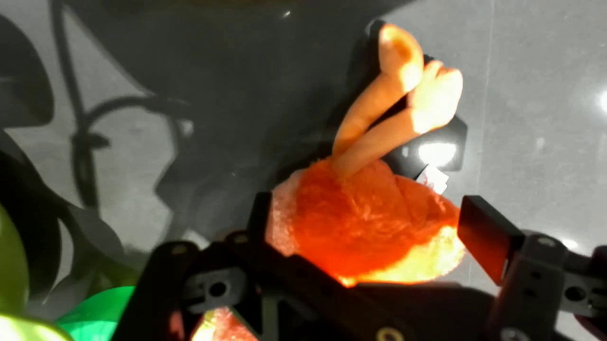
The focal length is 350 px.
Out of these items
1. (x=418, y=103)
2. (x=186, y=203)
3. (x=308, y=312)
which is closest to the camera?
(x=308, y=312)

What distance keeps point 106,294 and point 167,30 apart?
0.551 feet

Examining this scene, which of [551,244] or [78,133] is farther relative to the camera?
[78,133]

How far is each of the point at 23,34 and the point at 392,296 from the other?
22.7 cm

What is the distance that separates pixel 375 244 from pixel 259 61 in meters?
0.118

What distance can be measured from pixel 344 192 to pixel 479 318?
0.089 meters

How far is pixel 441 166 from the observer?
0.220 metres

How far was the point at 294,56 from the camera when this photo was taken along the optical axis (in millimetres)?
196

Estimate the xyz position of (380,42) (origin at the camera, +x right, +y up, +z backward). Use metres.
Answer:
(0.039, 0.065, -0.177)

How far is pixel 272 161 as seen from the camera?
21.5 centimetres

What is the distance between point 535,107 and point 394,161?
0.293 ft

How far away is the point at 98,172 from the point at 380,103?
173 millimetres

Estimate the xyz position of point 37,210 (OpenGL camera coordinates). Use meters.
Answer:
(-0.168, -0.025, -0.220)

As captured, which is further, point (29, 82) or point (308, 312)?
point (29, 82)

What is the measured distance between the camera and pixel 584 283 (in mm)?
111

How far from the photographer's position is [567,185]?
0.748ft

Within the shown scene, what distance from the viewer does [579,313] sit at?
4.54 inches

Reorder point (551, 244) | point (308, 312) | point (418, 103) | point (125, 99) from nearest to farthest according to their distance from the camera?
point (308, 312), point (551, 244), point (418, 103), point (125, 99)

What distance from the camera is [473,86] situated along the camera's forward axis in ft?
0.671

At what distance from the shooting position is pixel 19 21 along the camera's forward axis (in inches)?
7.34

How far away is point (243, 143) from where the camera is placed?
21.0cm

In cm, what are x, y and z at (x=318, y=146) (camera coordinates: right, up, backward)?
(0.9, 1.5, -21.3)

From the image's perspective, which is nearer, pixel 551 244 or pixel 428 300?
pixel 428 300
